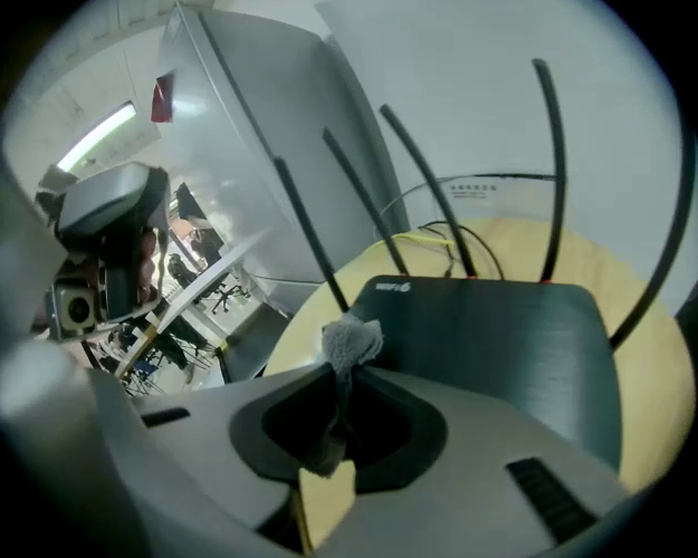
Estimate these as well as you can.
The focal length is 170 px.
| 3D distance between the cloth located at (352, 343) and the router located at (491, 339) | 110 millimeters |
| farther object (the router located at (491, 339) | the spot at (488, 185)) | the spot at (488, 185) |
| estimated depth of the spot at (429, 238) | 293 millimeters |
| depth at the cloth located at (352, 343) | 104 millimeters |
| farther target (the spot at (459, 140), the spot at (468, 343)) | the spot at (459, 140) |
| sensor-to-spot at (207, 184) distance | 388 millimeters |
